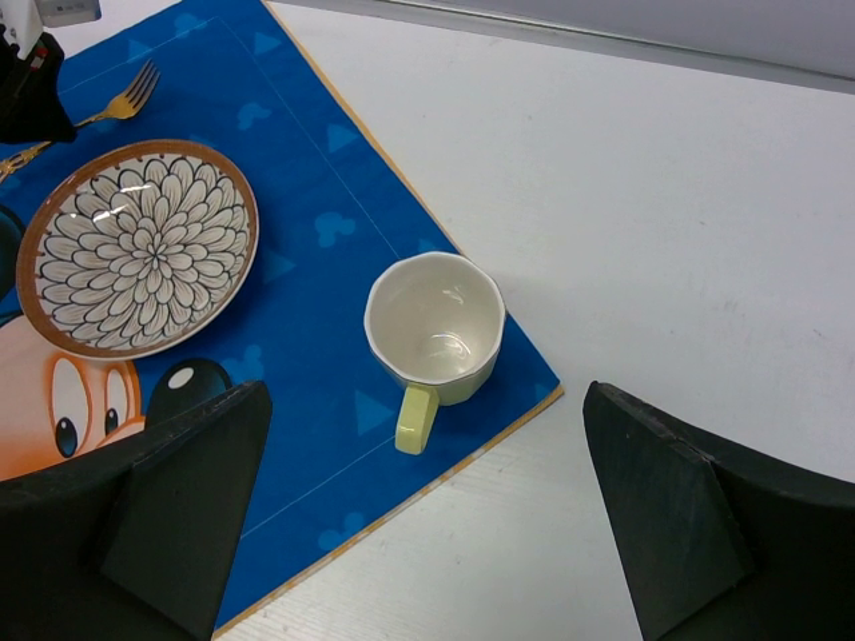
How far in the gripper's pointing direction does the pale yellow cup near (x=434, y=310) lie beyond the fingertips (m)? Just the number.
0.160
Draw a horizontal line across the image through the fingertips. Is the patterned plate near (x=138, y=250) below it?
no
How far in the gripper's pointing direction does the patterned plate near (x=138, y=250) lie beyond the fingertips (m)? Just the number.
0.261
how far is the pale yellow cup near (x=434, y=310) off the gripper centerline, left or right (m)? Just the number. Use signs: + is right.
0.007
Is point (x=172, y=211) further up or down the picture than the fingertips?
up
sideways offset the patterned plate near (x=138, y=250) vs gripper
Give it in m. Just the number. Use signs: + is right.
-0.251
